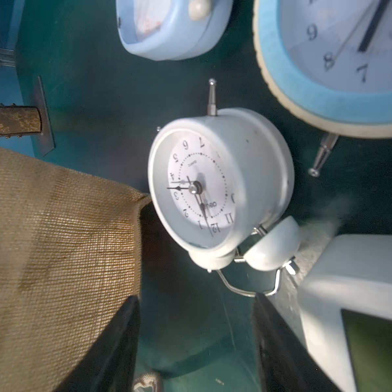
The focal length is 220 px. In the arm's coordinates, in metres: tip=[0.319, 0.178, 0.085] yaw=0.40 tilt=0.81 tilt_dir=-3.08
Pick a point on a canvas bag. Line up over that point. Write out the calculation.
Canvas bag: at (4, 220)
Where the gripper would land: (271, 251)
Offset right in the image: about -0.137 m
Offset up in the image: about 0.017 m
Image right, in the arm's axes = (cos(yaw), sin(yaw)) = (cos(0.40), sin(0.40)) = (0.921, 0.389)
Image up, in the arm's axes = (-sin(yaw), cos(yaw)) = (-0.389, 0.921)
Move = offset right * image right + offset up * image up = -0.137 * (0.921, 0.389) + 0.017 * (-0.389, 0.921) = (-0.133, -0.038) m
New position = tip + move = (0.319, 0.178) + (-0.133, -0.038) = (0.186, 0.140) m
Length of the move = sqrt((-0.133)^2 + (-0.038)^2) = 0.138 m
Already lined up (within 0.02 m)? 0.138 >= 0.02, so no
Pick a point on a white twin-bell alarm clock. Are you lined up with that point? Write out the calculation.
White twin-bell alarm clock: at (219, 183)
Where the gripper would land: (271, 251)
Offset right in the image: about -0.012 m
Offset up in the image: about 0.049 m
Image right, in the arm's axes = (cos(yaw), sin(yaw)) = (cos(0.40), sin(0.40)) = (0.921, 0.389)
Image up, in the arm's axes = (-sin(yaw), cos(yaw)) = (-0.389, 0.921)
Move = offset right * image right + offset up * image up = -0.012 * (0.921, 0.389) + 0.049 * (-0.389, 0.921) = (-0.030, 0.040) m
New position = tip + move = (0.319, 0.178) + (-0.030, 0.040) = (0.289, 0.218) m
Length of the move = sqrt((-0.030)^2 + 0.040^2) = 0.050 m
Lined up (within 0.02 m)? 0.050 >= 0.02, so no
